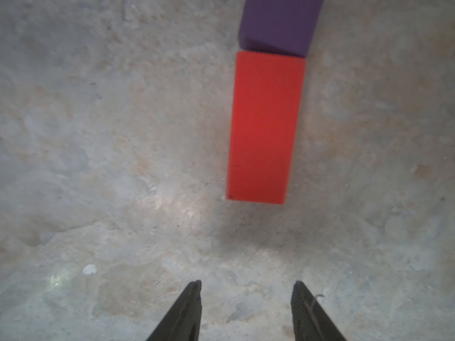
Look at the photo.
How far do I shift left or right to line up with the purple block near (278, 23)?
right: 1.3 cm

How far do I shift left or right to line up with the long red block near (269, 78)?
right: 0.9 cm

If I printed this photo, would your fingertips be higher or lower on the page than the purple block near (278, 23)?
lower

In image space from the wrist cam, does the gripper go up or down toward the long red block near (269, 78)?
up

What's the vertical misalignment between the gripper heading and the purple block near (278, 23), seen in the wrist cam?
up: 10.6 cm

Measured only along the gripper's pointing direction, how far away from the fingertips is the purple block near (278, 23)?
3.3 cm

